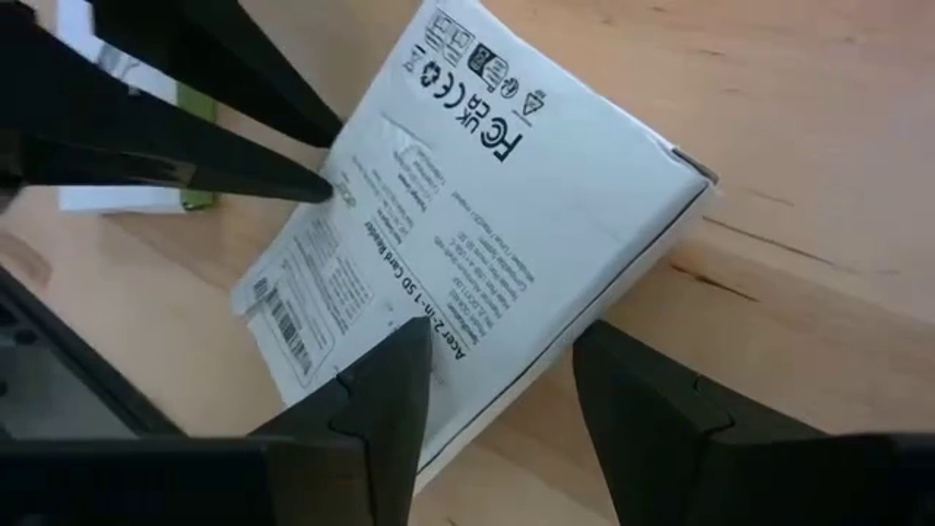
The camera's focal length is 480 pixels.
**Is the separation between the white box at column 517, row 197 and the tool tip below 4.6 cm?**
yes

